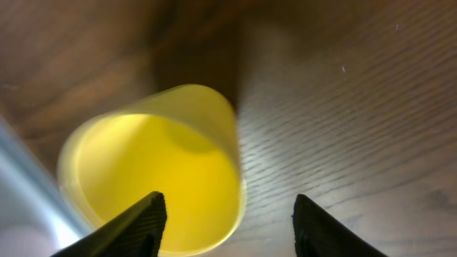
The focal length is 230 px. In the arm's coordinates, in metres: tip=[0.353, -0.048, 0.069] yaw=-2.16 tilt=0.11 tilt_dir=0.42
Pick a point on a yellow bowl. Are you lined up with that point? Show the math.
Yellow bowl: pixel (159, 145)
Where the gripper would land: (237, 137)
Offset right in the picture ~ -0.050 m
Offset up in the picture ~ 0.000 m
Picture right, in the arm's axes = (cos(yaw), sin(yaw)) = (cos(-2.16), sin(-2.16)) = (-0.556, -0.831)
Picture up, in the arm's axes = (-sin(yaw), cos(yaw)) = (0.831, -0.556)
Move = offset right * picture right + offset up * picture up = -0.050 * (-0.556, -0.831) + 0.000 * (0.831, -0.556) = (0.028, 0.042) m
Goal = tip + move = (0.353, -0.048) + (0.028, 0.042) = (0.381, -0.006) m
Distance to move = sqrt(0.028**2 + 0.042**2) = 0.050 m
Lined up (within 0.02 m)? 0.050 >= 0.02, so no
